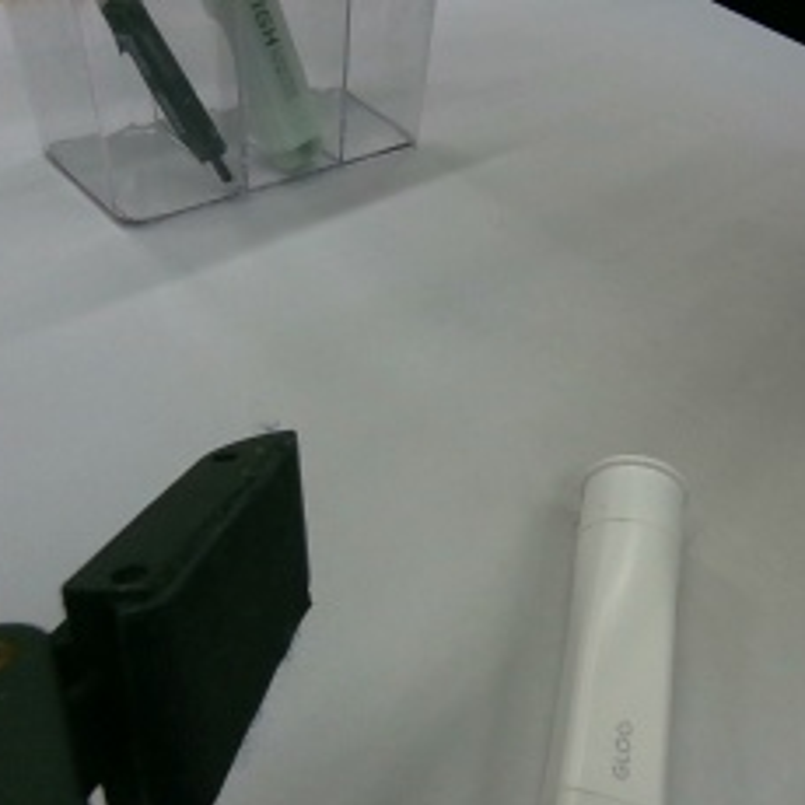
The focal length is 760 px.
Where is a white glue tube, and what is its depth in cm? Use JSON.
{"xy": [610, 729], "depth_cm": 13.5}
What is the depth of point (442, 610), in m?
0.17
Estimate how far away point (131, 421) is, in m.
0.19
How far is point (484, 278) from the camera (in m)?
0.26
